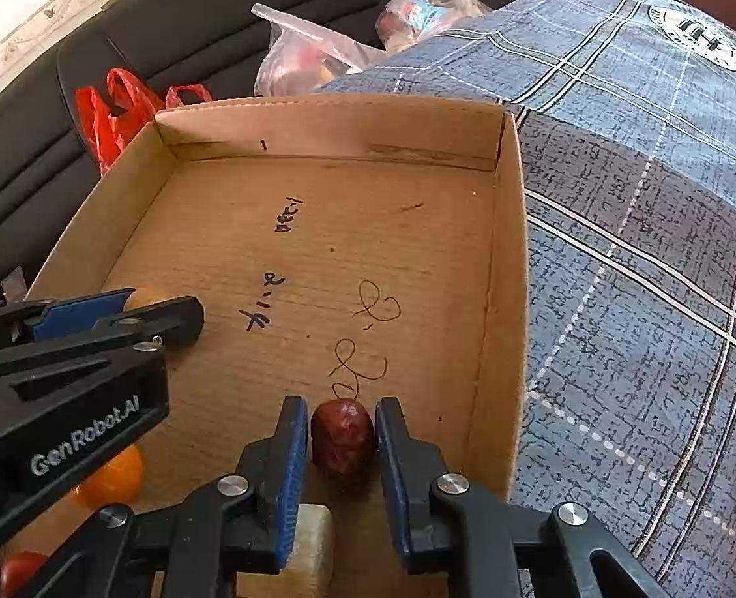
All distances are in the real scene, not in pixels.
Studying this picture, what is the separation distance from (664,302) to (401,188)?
0.427 feet

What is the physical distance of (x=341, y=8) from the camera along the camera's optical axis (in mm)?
790

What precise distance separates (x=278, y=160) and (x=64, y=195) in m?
0.896

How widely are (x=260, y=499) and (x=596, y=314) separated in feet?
0.445

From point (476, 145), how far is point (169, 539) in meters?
0.186

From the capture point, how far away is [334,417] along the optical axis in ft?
0.358

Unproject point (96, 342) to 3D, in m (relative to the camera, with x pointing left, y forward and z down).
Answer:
(0.067, 0.082, 0.011)

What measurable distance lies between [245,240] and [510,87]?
0.617 feet

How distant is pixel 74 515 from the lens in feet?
0.390

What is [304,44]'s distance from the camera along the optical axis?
635 millimetres

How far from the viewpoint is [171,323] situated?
0.130 meters

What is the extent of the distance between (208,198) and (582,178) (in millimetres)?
195

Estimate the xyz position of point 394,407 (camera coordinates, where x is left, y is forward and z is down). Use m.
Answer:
(-0.008, 0.111, 0.030)

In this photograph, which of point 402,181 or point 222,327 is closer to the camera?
point 222,327

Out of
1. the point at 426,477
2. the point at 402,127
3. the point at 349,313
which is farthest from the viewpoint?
the point at 402,127

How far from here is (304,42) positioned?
24.92 inches

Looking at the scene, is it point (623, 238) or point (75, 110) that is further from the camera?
point (75, 110)

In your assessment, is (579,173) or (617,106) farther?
(617,106)

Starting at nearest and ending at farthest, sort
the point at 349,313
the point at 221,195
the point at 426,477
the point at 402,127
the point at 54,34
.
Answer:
the point at 426,477 < the point at 349,313 < the point at 402,127 < the point at 221,195 < the point at 54,34

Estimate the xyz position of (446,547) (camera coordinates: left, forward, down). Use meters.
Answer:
(-0.016, 0.065, 0.047)

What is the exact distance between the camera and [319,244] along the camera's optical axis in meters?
0.173

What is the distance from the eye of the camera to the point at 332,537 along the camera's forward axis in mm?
105

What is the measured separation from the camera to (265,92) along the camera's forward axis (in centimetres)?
74.0
